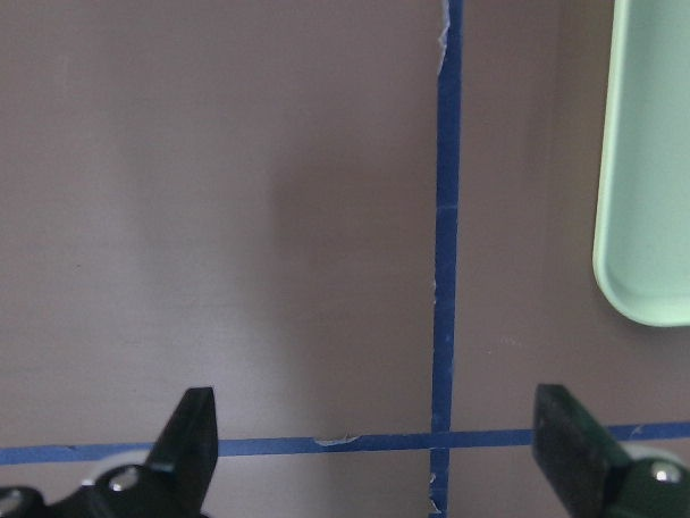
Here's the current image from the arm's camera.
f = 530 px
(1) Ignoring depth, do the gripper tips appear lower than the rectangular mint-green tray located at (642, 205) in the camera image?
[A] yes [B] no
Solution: A
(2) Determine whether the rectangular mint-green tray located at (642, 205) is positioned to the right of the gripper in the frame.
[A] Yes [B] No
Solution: A
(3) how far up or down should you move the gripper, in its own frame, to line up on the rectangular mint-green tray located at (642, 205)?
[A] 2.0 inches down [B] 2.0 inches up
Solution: B
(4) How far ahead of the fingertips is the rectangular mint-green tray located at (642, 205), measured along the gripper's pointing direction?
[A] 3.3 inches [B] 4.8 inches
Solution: A
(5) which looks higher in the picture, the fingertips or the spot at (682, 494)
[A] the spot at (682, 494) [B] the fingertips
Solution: B
